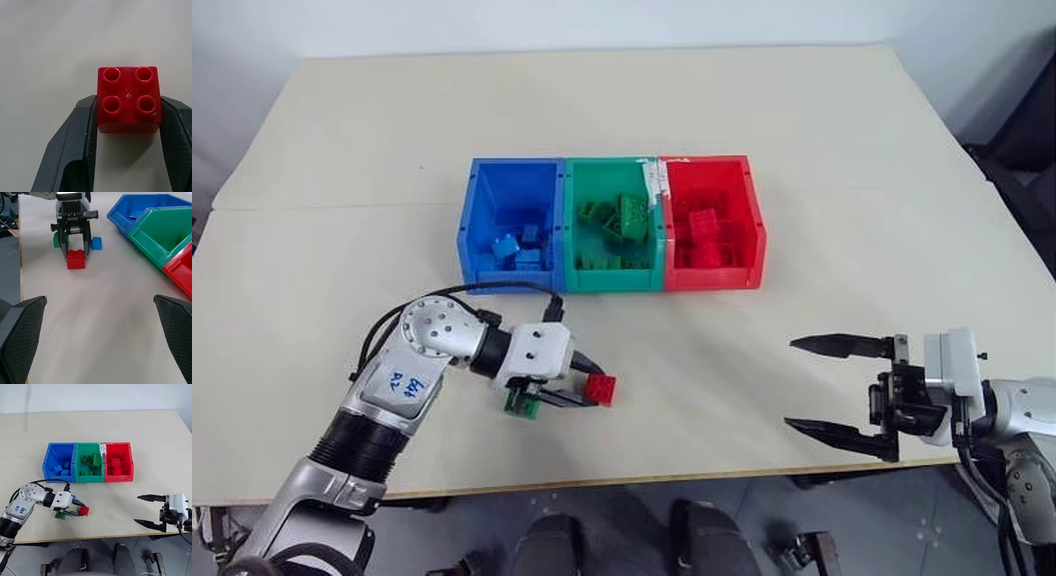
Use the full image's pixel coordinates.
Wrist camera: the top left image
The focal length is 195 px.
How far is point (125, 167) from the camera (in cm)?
9.4
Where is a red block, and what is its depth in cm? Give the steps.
Pixel: (128, 99)
Opposite edges: (129, 66), (129, 133)
Size in the image = 133 - 66 = 67 px
Physical size ≈ 3.3 cm
Depth = focal length * physical size / size in the image = 195 * 3.3 / 67 = 9.6 cm
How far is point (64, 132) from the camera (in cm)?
6.9
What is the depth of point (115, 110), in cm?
9.1
